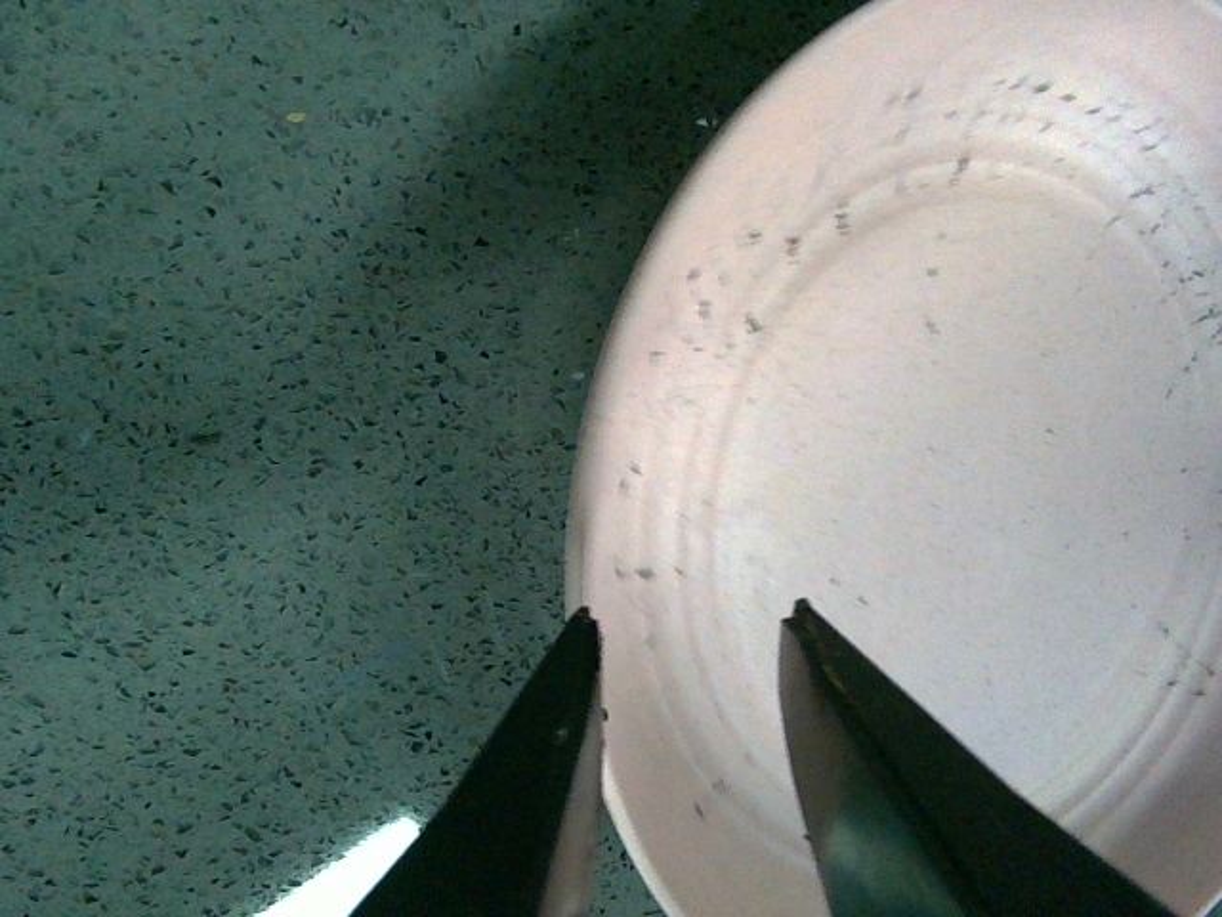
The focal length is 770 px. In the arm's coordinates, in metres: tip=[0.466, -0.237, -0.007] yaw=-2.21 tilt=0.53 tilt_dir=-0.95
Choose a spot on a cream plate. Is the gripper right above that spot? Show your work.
Cream plate: pixel (909, 383)
Where the gripper would land: (586, 556)
Offset right in the image ≈ 0.073 m
Offset up in the image ≈ 0.041 m
Image right, in the arm's axes = (cos(yaw), sin(yaw)) = (cos(-2.21), sin(-2.21)) = (-0.597, -0.803)
Image up, in the arm's axes = (-sin(yaw), cos(yaw)) = (0.803, -0.597)
Move = offset right × image right + offset up × image up = 0.073 × (-0.597, -0.803) + 0.041 × (0.803, -0.597) = (-0.011, -0.083) m
New position = tip + move = (0.466, -0.237) + (-0.011, -0.083) = (0.455, -0.320) m
Distance to move = √((-0.011)² + (-0.083)²) = 0.084 m
Lined up (within 0.02 m)? 0.084 ≥ 0.02, so no
